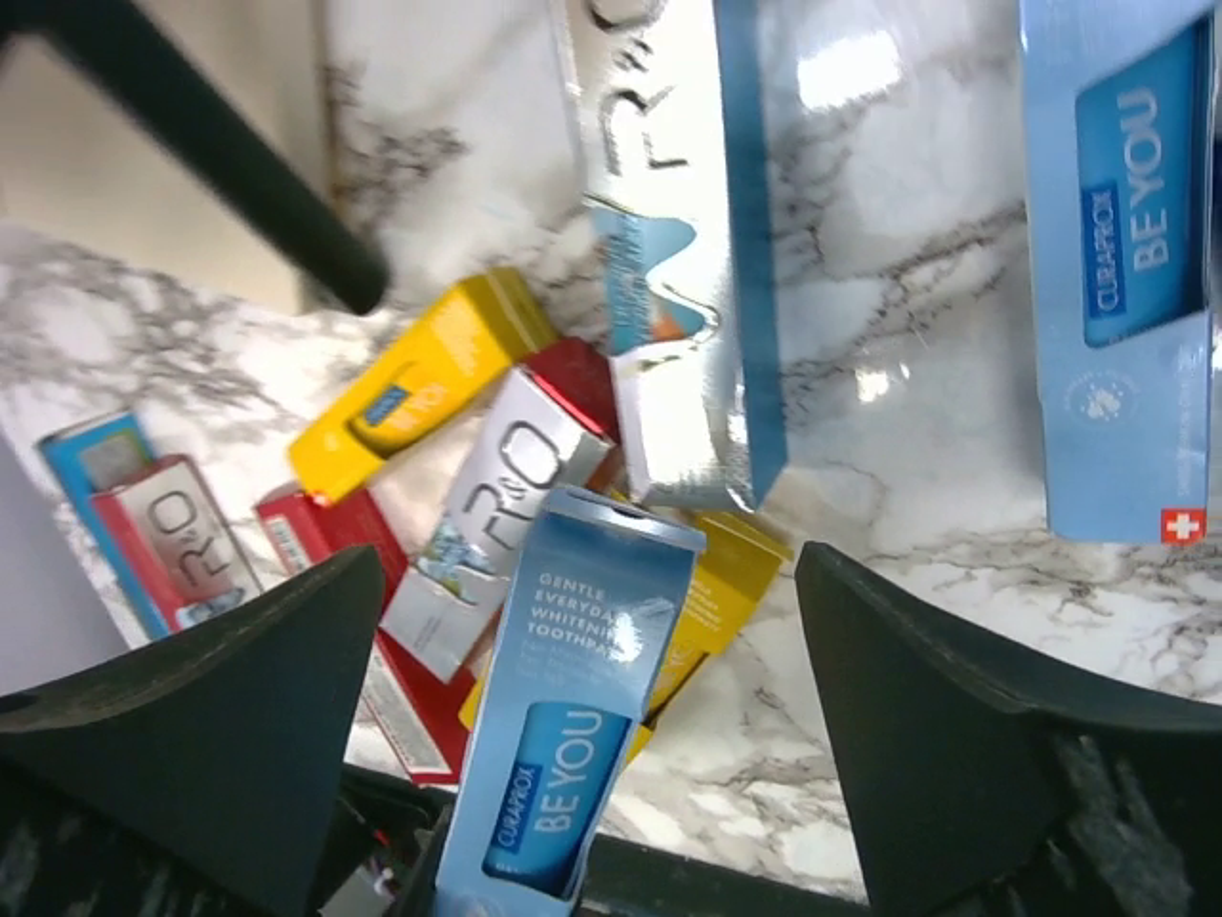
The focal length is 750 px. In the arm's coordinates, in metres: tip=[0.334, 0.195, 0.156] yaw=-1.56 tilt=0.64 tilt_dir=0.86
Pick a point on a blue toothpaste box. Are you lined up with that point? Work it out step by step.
Blue toothpaste box: pixel (604, 568)
Going straight down, the gripper lands at: (642, 507)
Offset right in the picture ~ -0.002 m
Offset up in the picture ~ -0.009 m
Picture right, in the arm's axes = (cos(yaw), sin(yaw)) = (cos(-1.56), sin(-1.56)) = (0.011, -1.000)
Picture up, in the arm's axes = (-sin(yaw), cos(yaw)) = (1.000, 0.011)
Move = offset right * picture right + offset up * picture up = -0.002 * (0.011, -1.000) + (-0.009) * (1.000, 0.011) = (-0.009, 0.002) m
Target = tip + move = (0.334, 0.195) + (-0.009, 0.002) = (0.325, 0.197) m
Distance to move = sqrt((-0.009)**2 + 0.002**2) = 0.009 m
Lined up (within 0.02 m)? 0.009 < 0.02, so yes
